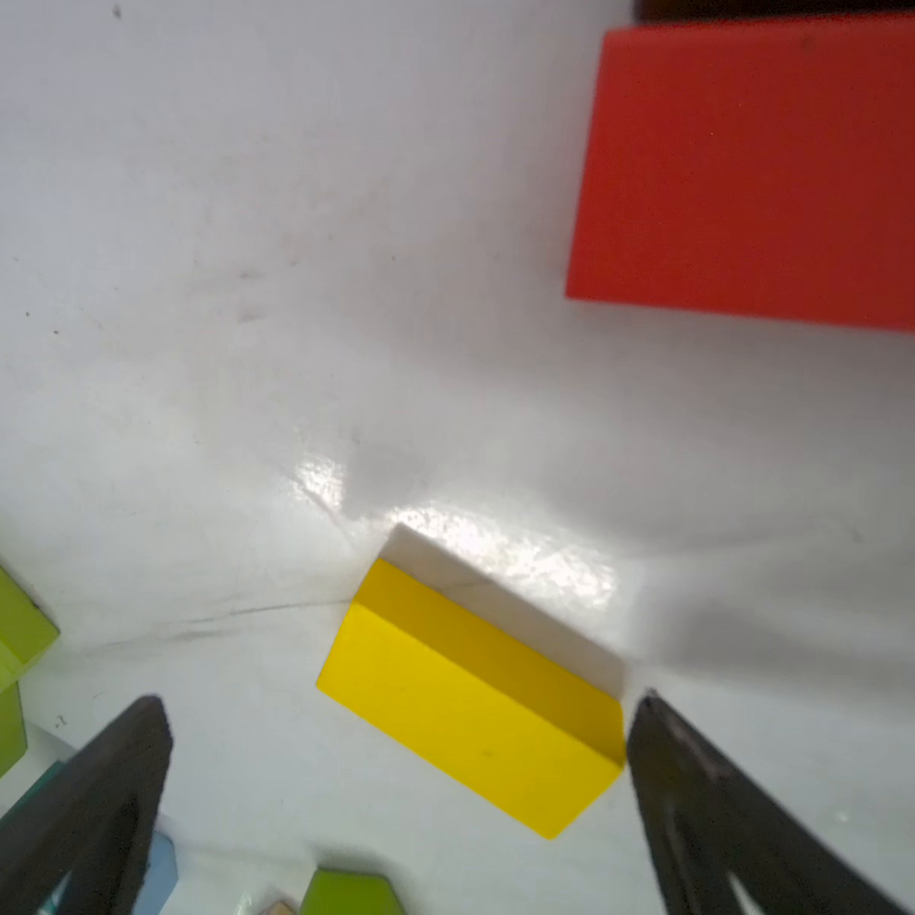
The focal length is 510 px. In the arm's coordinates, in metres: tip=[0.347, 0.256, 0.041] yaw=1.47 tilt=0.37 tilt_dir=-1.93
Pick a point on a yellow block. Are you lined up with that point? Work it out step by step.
Yellow block: at (472, 695)
Going straight down, the gripper lands at: (414, 664)
Offset right in the image ≈ 0.012 m
Offset up in the image ≈ -0.004 m
Image right, in the arm's axes = (cos(yaw), sin(yaw)) = (cos(1.47), sin(1.47)) = (0.101, 0.995)
Image up, in the arm's axes = (-sin(yaw), cos(yaw)) = (-0.995, 0.101)
Move = offset right × image right + offset up × image up = 0.012 × (0.101, 0.995) + (-0.004) × (-0.995, 0.101) = (0.005, 0.012) m
Target = tip + move = (0.347, 0.256) + (0.005, 0.012) = (0.352, 0.268) m
Length of the move = √(0.005² + 0.012²) = 0.013 m
Lined up (within 0.02 m)? 0.013 < 0.02, so yes
